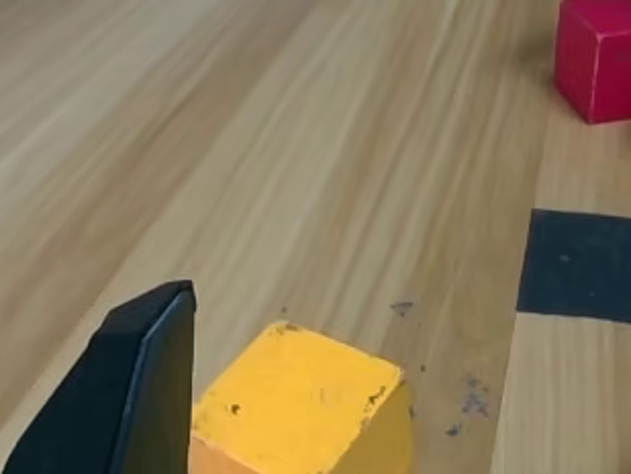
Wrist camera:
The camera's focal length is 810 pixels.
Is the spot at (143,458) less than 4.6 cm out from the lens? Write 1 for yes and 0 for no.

0

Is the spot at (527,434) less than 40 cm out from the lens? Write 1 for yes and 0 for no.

1

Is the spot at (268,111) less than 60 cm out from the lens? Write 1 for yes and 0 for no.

1

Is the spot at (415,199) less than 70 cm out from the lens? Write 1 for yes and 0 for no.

1

